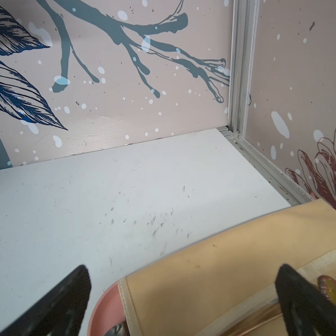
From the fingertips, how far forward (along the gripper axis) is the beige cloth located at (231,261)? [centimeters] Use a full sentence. The forward distance from the fingertips along the gripper's axis to the beige cloth located at (231,261) is 7.1 centimeters.
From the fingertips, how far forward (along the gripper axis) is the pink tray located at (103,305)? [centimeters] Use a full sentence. The forward distance from the fingertips along the gripper's axis to the pink tray located at (103,305) is 4.0 centimeters.
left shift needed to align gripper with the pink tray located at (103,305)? yes
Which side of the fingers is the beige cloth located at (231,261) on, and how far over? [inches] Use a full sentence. To line the gripper up with the beige cloth located at (231,261), it needs to move 2.0 inches to the right.
